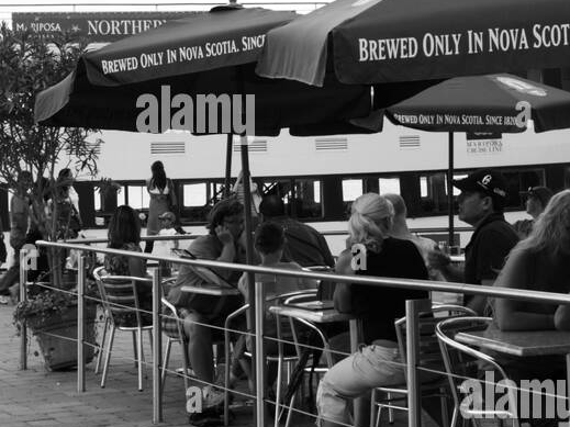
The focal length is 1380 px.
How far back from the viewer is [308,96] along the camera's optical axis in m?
9.97

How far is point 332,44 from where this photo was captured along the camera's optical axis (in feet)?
16.8

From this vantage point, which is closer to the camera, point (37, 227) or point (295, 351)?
point (295, 351)

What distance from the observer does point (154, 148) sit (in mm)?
30238

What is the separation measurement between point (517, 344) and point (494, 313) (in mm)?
303

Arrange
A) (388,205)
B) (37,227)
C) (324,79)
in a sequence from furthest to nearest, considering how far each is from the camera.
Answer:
(37,227)
(388,205)
(324,79)

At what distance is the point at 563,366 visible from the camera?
20.2 feet

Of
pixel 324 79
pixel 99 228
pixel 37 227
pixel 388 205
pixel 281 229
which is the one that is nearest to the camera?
pixel 324 79

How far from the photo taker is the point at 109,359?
1018cm

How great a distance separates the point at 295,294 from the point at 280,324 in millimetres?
776

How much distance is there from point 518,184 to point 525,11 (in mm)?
28568

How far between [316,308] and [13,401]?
2.98m

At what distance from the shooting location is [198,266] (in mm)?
7487

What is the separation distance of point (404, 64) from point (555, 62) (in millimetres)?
552

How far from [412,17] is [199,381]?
3.76m

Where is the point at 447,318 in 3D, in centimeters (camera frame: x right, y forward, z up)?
(72, 622, -47)

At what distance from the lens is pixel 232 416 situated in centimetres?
861

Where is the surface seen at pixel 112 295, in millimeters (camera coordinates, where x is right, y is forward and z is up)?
(-1284, 10278, -614)

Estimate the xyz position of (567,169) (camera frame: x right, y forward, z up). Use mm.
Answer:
(6633, 33106, 1044)

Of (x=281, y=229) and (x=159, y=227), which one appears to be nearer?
(x=281, y=229)

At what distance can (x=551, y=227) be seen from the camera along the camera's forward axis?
6180 millimetres

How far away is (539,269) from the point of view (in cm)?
615

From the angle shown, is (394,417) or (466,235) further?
(466,235)
